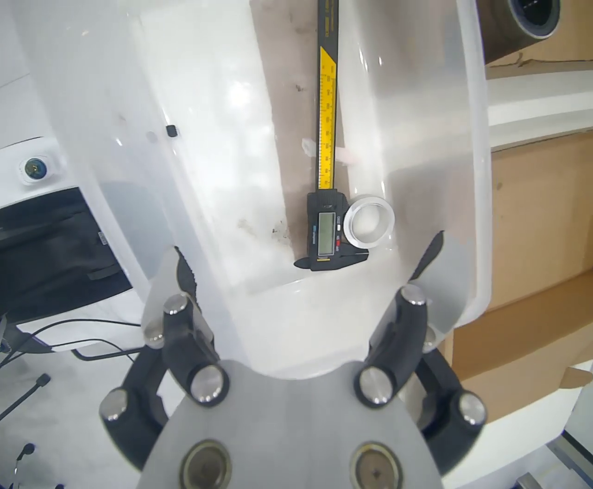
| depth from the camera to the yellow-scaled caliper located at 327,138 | 18.1 cm |
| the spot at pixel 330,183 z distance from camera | 19.3 cm |
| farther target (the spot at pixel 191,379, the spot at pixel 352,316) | The spot at pixel 352,316 |
